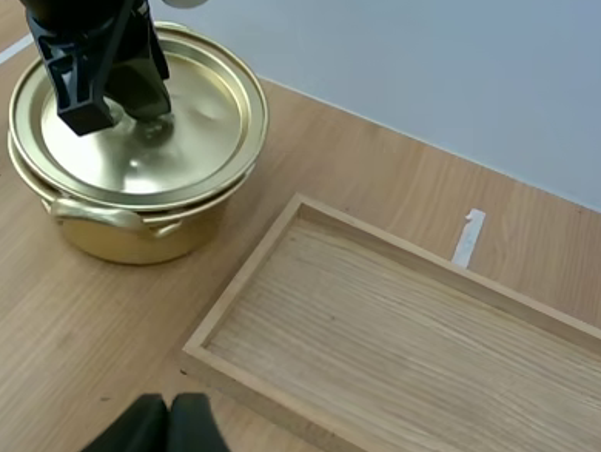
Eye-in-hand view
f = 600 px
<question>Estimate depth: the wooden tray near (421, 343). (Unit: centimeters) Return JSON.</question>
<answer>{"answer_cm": 39.5}</answer>
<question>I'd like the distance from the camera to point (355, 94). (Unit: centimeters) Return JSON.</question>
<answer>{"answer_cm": 55.4}</answer>
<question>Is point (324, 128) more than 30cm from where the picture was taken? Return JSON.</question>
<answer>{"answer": true}</answer>
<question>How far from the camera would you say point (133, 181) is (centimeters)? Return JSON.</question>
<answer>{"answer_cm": 36.0}</answer>
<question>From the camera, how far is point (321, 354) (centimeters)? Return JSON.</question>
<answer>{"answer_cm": 37.7}</answer>
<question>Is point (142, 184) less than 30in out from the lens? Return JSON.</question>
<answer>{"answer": true}</answer>
